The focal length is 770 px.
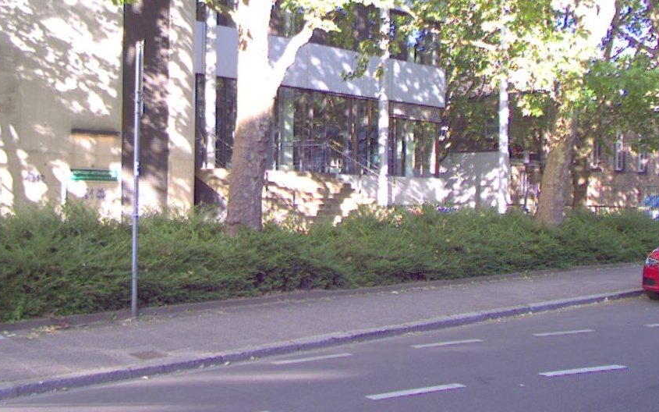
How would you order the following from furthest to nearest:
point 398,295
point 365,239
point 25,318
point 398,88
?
point 398,88, point 365,239, point 398,295, point 25,318

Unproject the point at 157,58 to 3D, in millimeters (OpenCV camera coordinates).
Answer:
(-4270, -3535, 18828)

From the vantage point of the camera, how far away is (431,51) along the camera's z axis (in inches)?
1589

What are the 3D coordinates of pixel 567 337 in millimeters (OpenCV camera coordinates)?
(2697, 1453, 9283)

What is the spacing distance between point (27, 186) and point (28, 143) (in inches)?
35.7

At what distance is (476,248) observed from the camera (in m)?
14.8

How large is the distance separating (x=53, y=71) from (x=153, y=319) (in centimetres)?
970

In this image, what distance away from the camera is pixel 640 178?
56.2m

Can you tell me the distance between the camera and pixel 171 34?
1906 centimetres

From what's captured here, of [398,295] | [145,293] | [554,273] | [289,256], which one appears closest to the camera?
[145,293]

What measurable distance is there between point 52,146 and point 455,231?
8919 millimetres

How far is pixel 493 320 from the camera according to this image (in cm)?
1077

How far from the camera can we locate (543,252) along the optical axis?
16211mm

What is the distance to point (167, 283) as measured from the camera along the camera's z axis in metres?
9.70

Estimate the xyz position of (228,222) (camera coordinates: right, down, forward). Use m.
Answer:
(-1.56, 0.25, 11.68)

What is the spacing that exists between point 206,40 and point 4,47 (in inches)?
252

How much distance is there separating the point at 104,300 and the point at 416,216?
26.8 ft

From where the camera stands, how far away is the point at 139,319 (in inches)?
352

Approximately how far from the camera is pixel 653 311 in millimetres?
11718

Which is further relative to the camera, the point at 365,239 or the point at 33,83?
the point at 33,83

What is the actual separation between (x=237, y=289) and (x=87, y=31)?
9.51 metres

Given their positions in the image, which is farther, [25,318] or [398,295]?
[398,295]

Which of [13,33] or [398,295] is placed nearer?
[398,295]
